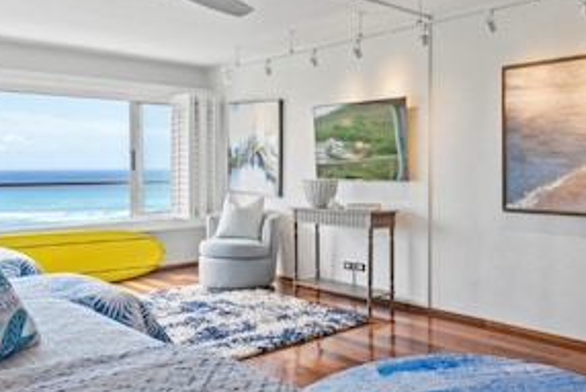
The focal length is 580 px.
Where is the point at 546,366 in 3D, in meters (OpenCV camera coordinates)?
(1.52, 1.02, 3.32)

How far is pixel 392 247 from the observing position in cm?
493

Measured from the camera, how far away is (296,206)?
6160 mm

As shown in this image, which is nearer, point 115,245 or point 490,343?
point 490,343

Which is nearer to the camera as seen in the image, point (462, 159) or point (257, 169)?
point (462, 159)

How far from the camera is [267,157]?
6592 millimetres

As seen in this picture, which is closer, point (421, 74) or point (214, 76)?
point (421, 74)

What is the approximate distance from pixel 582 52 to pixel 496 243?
154cm

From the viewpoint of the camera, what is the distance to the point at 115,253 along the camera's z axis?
268 inches

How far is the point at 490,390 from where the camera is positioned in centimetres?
304

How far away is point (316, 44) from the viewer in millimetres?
5784

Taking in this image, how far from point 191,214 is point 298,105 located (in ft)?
6.86

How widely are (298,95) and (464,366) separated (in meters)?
3.52

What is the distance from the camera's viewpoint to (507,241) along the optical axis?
412 centimetres

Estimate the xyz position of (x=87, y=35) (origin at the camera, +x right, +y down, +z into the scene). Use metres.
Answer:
(-1.82, -1.50, 5.85)

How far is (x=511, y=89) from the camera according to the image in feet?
13.0

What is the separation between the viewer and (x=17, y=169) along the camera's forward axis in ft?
32.2

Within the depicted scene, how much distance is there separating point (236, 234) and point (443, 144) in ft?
8.28

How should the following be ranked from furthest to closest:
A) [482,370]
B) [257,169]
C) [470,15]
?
[257,169] → [470,15] → [482,370]

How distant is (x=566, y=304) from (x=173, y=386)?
3.07m

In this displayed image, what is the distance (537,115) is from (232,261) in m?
3.30

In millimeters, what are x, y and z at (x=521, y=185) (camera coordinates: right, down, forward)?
(1638, -69, 3929)

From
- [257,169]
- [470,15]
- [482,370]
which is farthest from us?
[257,169]
